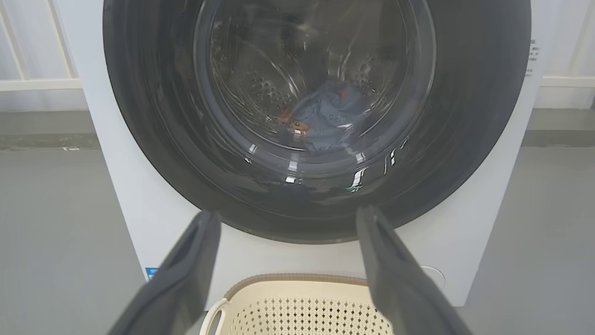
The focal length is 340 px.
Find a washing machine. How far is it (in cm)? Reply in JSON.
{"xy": [240, 29], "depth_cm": 44.2}
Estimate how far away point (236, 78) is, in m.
0.482
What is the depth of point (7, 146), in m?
1.118
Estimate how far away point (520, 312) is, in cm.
62.6
